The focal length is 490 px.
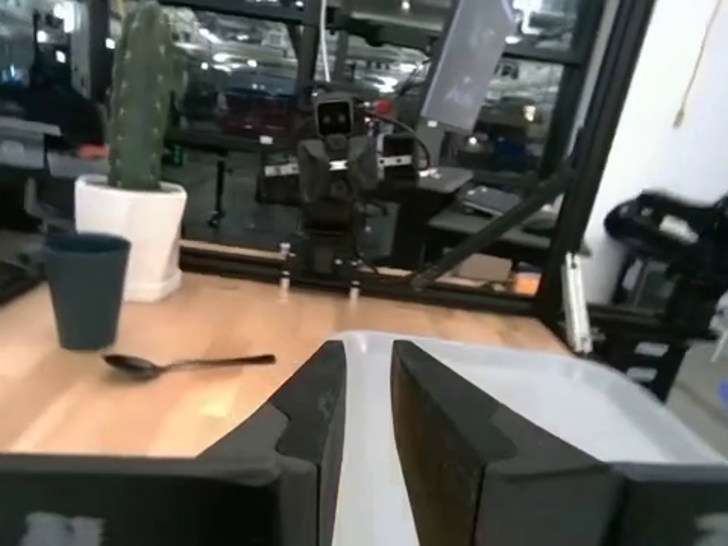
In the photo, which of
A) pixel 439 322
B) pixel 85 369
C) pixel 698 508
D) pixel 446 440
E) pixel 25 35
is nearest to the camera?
pixel 698 508

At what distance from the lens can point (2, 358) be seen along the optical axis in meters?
0.43

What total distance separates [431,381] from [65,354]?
48.6 centimetres

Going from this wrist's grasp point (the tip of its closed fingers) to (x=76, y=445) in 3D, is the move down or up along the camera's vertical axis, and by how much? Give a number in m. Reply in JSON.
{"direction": "down", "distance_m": 0.108}

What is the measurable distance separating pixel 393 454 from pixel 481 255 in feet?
2.68

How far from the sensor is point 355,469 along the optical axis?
382mm

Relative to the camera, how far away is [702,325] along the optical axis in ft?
2.73

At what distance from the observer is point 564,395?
570mm

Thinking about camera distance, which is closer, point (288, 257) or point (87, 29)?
point (288, 257)

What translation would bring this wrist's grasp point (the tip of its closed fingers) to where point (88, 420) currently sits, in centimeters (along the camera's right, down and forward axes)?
(-22.2, 9.9, 26.3)

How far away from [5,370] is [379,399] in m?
0.35

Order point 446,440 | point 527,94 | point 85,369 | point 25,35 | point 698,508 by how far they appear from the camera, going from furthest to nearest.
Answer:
point 25,35
point 527,94
point 85,369
point 446,440
point 698,508

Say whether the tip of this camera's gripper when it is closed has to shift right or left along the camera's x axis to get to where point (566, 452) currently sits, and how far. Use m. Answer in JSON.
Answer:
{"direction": "right", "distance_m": 0.025}

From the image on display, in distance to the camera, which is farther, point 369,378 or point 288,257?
point 288,257

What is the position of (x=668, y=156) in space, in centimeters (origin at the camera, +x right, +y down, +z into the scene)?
(138.8, -53.3, 237.1)

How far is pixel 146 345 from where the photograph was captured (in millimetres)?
505

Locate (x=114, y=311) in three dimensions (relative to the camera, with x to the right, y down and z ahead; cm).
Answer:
(-25.6, 4.0, 48.0)

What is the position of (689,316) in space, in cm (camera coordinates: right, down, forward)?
(52.2, 7.0, 83.3)

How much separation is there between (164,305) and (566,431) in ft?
1.58

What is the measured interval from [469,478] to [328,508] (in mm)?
22

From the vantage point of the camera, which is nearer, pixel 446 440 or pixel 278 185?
pixel 446 440

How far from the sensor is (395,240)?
1224mm

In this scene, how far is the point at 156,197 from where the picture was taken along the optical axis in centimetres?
57.5

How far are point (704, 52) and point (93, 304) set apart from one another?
8.801 feet

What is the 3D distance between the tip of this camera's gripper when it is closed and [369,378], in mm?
425

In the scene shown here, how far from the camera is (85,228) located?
577 millimetres

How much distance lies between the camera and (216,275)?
29.73 inches
